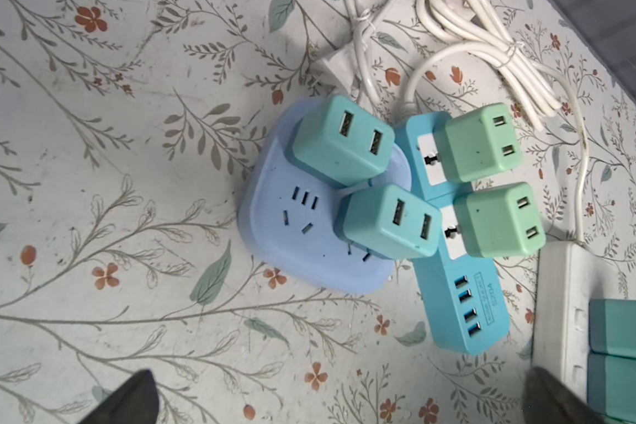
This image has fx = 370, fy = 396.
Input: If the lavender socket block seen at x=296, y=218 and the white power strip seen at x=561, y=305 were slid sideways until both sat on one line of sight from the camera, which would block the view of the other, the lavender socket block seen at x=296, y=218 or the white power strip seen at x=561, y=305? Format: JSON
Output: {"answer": "the lavender socket block"}
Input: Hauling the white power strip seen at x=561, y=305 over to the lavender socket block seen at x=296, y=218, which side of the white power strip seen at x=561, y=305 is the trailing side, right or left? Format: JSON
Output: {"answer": "right"}
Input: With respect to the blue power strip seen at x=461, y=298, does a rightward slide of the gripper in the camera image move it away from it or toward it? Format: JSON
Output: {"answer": "toward it"}
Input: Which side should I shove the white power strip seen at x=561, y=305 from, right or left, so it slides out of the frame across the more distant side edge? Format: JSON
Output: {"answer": "right"}
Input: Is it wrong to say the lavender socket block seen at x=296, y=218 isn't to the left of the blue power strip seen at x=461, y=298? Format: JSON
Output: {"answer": "yes"}
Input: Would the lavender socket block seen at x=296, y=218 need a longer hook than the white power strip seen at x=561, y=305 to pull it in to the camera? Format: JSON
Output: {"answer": "no"}
